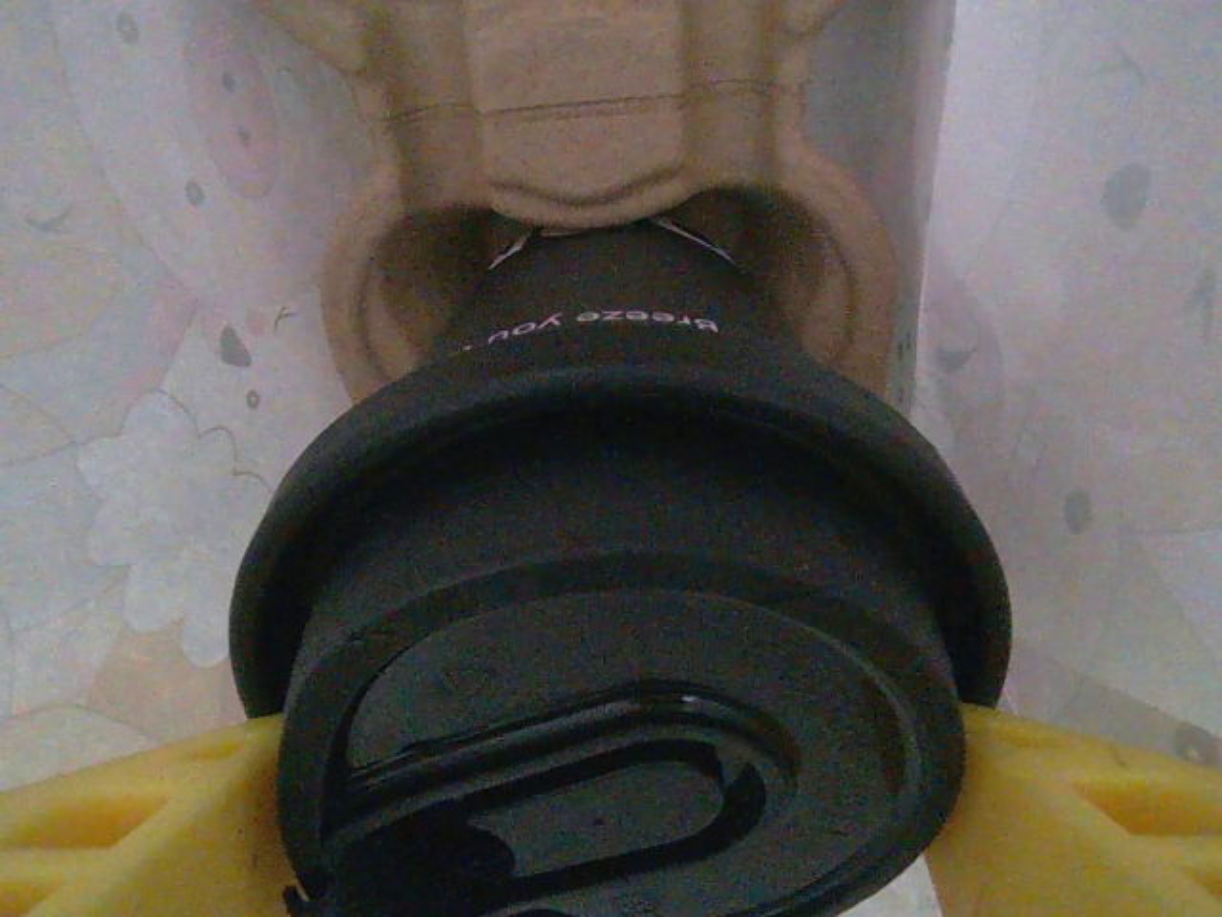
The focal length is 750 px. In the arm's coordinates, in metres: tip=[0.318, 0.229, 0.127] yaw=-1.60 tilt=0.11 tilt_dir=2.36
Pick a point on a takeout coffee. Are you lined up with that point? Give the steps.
Takeout coffee: at (611, 631)
Spot straight below the gripper: (622, 741)
Error right in the picture ≈ 0.001 m
Error up in the picture ≈ 0.032 m
Picture right, in the arm's axes = (cos(yaw), sin(yaw)) = (cos(-1.60), sin(-1.60)) = (-0.029, -1.000)
Picture up, in the arm's axes = (-sin(yaw), cos(yaw)) = (1.000, -0.029)
Move = error right × picture right + error up × picture up = 0.001 × (-0.029, -1.000) + 0.032 × (1.000, -0.029) = (0.032, -0.002) m
Target = tip + move = (0.318, 0.229) + (0.032, -0.002) = (0.350, 0.227) m
Distance to move = √(0.032² + (-0.002)²) = 0.032 m
Lined up (within 0.02 m)? 0.032 ≥ 0.02, so no
